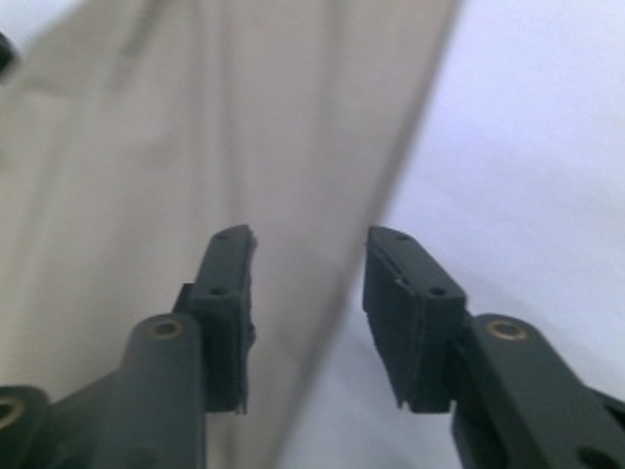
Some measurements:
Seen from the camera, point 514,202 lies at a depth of 0.15 m.
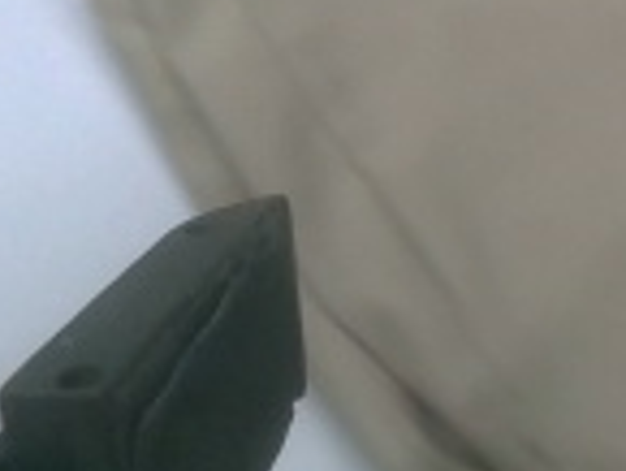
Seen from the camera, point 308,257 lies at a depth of 0.18 m.
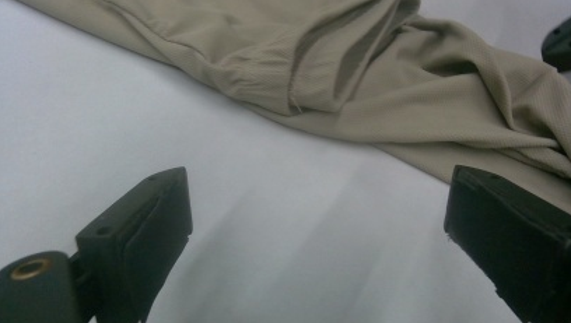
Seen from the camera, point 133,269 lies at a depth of 0.07 m.
